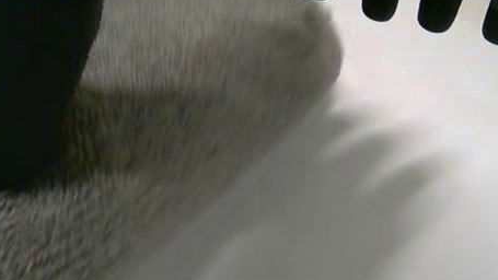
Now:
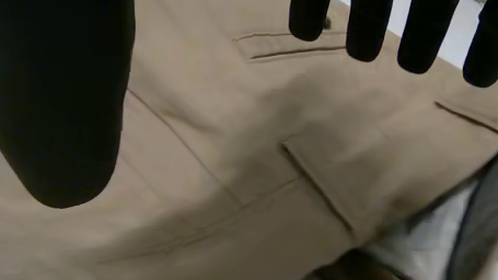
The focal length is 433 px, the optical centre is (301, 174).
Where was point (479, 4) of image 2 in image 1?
out of view
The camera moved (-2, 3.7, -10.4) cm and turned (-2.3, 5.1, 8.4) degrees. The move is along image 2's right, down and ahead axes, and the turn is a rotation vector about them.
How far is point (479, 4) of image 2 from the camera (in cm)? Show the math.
Match in image 1: out of view, so can't triangulate
Estimated depth ≈ 65.7 cm
